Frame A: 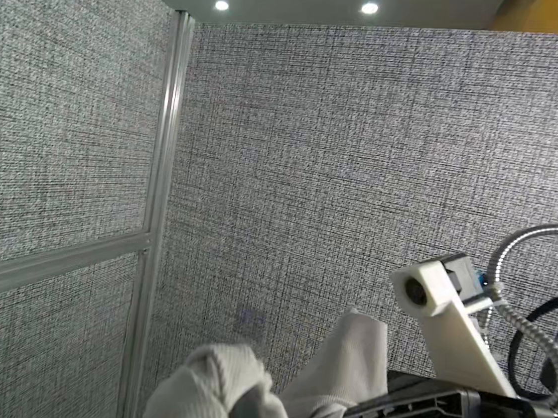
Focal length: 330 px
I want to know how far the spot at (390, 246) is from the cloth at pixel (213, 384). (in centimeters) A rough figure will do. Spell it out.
Sixty-two centimetres.

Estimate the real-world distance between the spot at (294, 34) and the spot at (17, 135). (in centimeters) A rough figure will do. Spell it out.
Fifty-two centimetres.

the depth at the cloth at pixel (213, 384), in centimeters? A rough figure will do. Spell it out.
Eight centimetres.

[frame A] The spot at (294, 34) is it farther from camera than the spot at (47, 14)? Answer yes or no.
Yes.

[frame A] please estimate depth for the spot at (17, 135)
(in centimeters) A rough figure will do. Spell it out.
Forty-one centimetres.

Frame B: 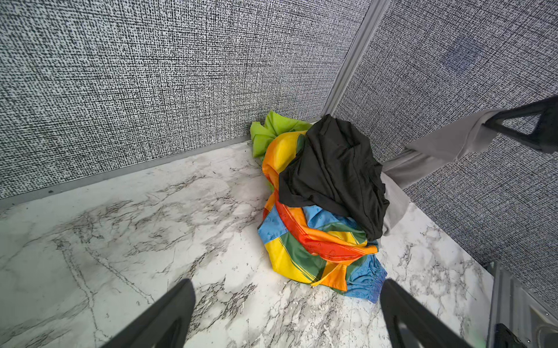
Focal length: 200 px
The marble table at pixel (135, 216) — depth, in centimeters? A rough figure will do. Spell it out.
Thirty-five centimetres.

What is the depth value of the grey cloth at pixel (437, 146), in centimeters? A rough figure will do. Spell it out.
Thirty-seven centimetres.

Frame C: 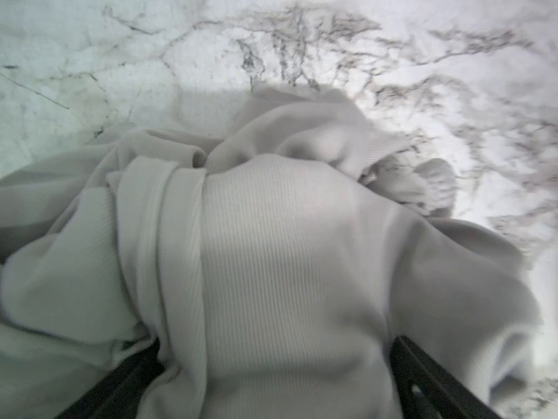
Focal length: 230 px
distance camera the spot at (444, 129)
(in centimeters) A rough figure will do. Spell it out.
Seventeen centimetres.

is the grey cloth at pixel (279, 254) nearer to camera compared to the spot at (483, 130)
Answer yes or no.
Yes.

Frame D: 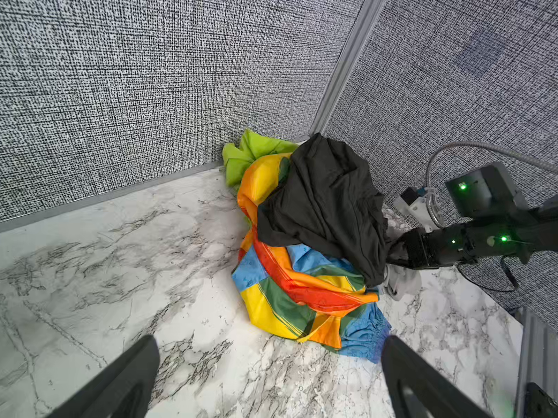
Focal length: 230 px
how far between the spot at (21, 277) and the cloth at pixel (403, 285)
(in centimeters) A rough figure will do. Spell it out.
Sixty-five centimetres.

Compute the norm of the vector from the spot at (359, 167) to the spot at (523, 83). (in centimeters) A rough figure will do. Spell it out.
Forty centimetres.

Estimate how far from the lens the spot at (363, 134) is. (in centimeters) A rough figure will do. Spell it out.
Seventy-four centimetres.

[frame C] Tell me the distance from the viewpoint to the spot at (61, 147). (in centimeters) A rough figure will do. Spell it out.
Thirteen centimetres.

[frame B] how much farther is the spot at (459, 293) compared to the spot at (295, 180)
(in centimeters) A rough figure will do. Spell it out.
Eleven centimetres.

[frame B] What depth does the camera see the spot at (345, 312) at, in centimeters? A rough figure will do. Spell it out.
Thirty-six centimetres.

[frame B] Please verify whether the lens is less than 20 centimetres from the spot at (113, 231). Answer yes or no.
No.

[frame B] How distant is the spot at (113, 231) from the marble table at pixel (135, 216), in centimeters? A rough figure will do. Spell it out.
Four centimetres.

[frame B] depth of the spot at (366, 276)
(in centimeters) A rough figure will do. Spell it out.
Thirty-nine centimetres.

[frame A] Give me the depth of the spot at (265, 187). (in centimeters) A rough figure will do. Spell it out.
Seventy centimetres.

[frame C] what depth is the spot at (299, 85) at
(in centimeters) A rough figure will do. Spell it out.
Sixteen centimetres.

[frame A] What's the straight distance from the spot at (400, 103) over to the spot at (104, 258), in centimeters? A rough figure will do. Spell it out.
Sixty-two centimetres.

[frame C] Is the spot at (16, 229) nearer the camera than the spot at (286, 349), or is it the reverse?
The spot at (286, 349).

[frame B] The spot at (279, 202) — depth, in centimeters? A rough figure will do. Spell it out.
Thirty-seven centimetres.

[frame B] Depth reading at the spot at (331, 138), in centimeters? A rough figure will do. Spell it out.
Thirty-nine centimetres.

